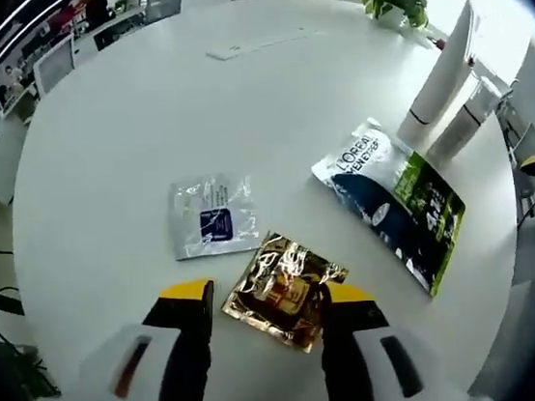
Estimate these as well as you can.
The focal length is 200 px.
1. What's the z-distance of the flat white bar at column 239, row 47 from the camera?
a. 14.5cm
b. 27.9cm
b.
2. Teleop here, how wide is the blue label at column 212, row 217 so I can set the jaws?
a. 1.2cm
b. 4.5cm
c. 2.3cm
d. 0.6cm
c.
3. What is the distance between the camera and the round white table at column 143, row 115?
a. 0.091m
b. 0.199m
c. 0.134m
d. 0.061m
b.
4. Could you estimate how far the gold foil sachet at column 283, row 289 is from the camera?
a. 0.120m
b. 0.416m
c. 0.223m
a.
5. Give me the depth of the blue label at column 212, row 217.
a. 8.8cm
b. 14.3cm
b.
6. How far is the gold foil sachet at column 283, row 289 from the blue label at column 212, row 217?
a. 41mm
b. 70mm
b.
